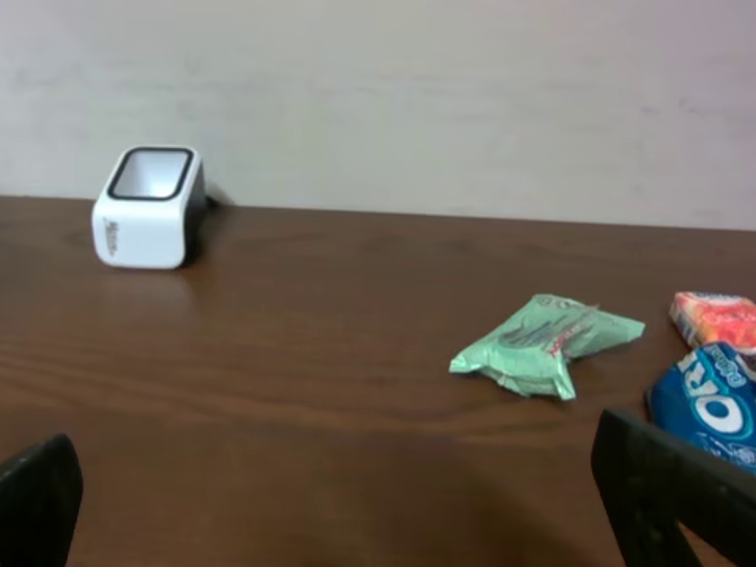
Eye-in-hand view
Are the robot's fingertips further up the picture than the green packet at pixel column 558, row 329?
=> no
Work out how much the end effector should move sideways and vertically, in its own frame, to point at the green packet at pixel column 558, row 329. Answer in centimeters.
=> 16.4cm to the right, 10.8cm down
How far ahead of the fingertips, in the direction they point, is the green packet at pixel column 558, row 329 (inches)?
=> 9.4in
